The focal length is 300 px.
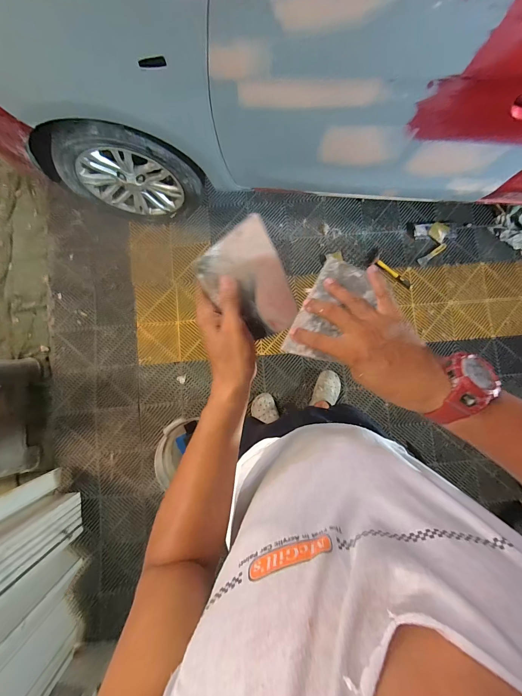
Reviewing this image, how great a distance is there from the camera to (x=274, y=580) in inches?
8.96

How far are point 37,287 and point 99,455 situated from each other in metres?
0.88

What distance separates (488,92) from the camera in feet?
2.56

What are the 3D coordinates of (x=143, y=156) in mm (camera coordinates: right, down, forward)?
(-426, -694, 1098)

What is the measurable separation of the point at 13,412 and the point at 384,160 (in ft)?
5.70

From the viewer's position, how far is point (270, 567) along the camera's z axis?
0.24 metres

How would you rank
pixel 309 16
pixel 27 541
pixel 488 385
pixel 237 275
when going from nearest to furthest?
pixel 488 385
pixel 237 275
pixel 309 16
pixel 27 541

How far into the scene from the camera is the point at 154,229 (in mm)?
1542

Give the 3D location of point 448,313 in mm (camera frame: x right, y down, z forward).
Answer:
(976, -182, 1576)

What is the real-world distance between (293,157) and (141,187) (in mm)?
654

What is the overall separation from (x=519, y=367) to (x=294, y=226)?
4.233 feet

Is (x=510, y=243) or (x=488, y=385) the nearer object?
(x=488, y=385)

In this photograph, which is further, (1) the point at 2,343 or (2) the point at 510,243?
(2) the point at 510,243

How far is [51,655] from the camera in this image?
1060 millimetres

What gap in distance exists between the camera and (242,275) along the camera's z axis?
1.206 ft

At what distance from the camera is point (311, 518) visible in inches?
11.12

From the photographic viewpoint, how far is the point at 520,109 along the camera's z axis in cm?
81.5

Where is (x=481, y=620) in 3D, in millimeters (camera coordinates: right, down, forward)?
(132, 163, 181)

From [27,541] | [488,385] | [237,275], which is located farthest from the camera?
[27,541]

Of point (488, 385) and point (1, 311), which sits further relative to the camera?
point (1, 311)

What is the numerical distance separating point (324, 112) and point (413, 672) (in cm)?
116.6

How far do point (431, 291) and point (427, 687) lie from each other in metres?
1.70

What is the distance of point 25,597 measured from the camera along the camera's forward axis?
38.91 inches
